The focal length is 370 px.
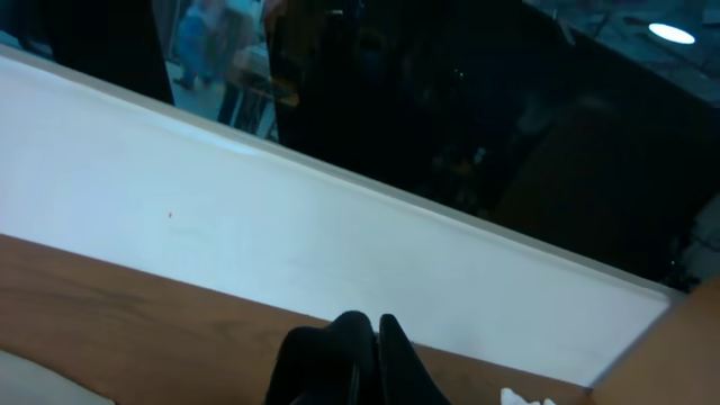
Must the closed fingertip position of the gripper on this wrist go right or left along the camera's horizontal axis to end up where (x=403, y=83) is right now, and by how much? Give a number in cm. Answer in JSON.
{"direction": "right", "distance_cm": 8.9}

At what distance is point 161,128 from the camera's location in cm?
68.8

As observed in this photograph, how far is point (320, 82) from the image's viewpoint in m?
0.776

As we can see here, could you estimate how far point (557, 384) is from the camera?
107.1 centimetres

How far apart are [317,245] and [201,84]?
1.376ft

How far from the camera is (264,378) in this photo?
0.719 meters

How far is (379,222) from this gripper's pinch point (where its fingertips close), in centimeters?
71.3

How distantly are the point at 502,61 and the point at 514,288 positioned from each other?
1.791 ft

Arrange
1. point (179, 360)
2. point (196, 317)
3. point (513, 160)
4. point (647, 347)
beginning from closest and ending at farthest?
point (179, 360), point (196, 317), point (513, 160), point (647, 347)

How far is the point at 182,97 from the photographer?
30.06 inches

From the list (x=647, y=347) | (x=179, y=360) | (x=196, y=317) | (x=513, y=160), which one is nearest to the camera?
(x=179, y=360)

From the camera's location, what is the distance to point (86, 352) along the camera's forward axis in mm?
626

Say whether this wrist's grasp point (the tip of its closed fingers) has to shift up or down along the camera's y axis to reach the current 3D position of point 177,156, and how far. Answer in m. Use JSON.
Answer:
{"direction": "up", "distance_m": 0.125}

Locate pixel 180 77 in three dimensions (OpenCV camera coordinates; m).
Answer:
(-0.375, -0.260, 0.747)

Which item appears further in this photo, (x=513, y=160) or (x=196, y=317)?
(x=513, y=160)

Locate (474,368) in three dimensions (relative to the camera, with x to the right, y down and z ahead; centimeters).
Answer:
(30.3, 44.9, 98.8)

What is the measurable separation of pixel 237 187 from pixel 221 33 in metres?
0.307

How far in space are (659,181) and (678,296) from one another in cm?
31.8

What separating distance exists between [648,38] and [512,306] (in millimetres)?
697

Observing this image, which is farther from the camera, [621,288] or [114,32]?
[621,288]

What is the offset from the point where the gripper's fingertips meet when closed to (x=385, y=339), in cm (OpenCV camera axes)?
(0.6, -0.5, -1.8)

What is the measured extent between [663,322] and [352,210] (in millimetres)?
915

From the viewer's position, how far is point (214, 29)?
717 mm

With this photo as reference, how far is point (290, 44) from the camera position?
2.425 feet

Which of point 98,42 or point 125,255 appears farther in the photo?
point 125,255

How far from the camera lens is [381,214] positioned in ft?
2.620

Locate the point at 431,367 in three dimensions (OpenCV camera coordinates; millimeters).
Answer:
(175, 418, 928)
